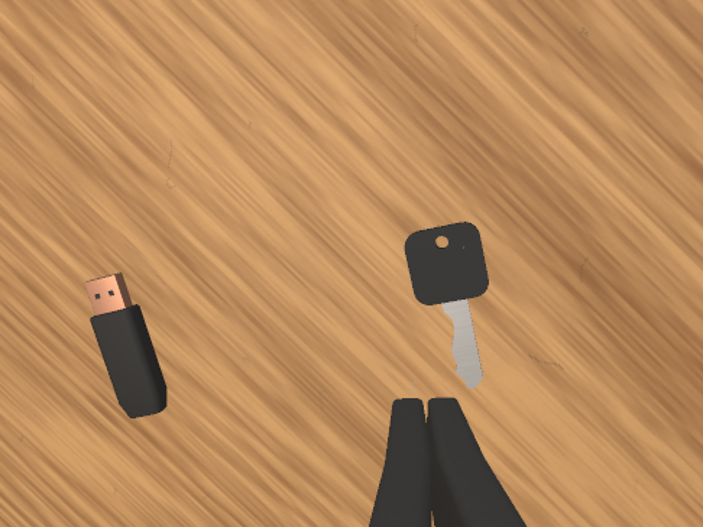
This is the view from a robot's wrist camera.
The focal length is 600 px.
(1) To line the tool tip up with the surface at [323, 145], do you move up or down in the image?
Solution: up
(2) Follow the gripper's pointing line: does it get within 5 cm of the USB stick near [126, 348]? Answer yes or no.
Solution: No
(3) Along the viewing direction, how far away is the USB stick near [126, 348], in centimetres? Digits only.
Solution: 19.9
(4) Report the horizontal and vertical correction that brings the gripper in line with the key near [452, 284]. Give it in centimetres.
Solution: 1.5 right, then 0.4 up
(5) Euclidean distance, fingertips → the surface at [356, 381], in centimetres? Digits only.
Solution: 8.4
